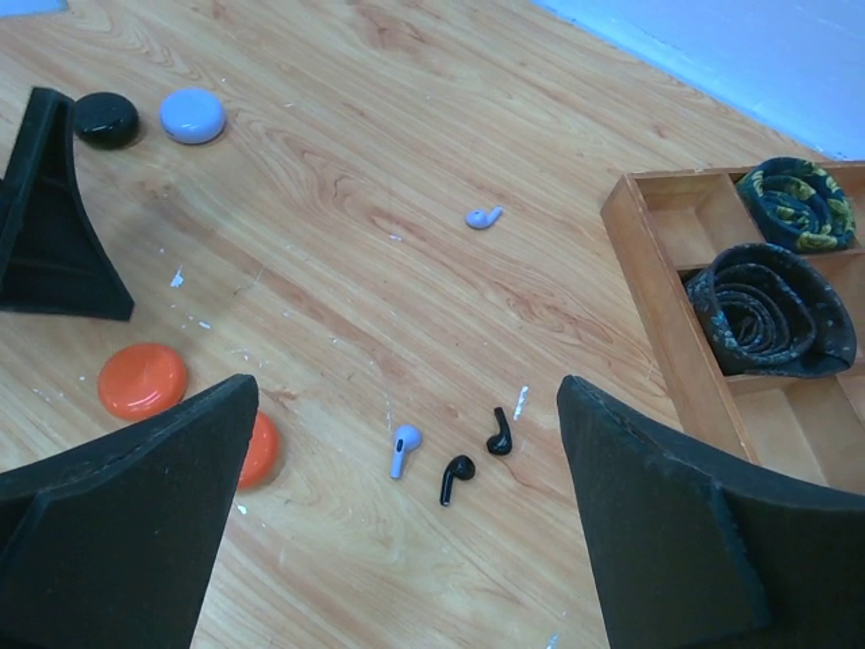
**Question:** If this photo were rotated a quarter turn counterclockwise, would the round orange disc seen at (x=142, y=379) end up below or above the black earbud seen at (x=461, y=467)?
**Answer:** below

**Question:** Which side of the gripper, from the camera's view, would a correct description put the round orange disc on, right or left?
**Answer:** left

